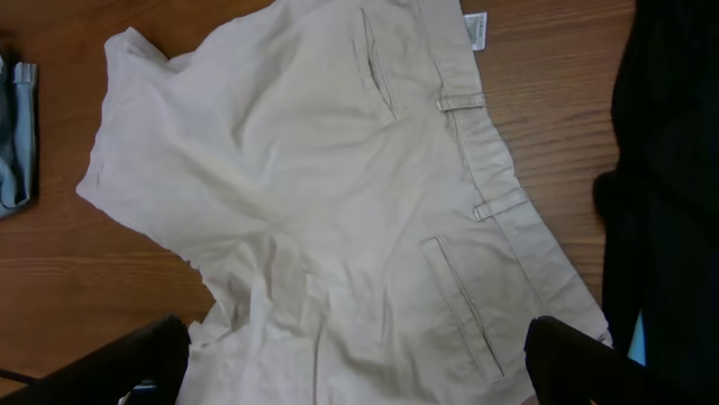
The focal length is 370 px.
If you want to line up with the shorts at x=336, y=192, is it a left or a right move?

The shorts at x=336, y=192? left.

In the gripper frame, where vertically is the white label at x=475, y=27 compared with the gripper's line of pointing (cm)? Roughly is fine.

You need 8 cm up.

side-to-side offset of the white label at x=475, y=27 from fingertips
(Unit: cm) Roughly is fine.

Around 12 cm to the right.

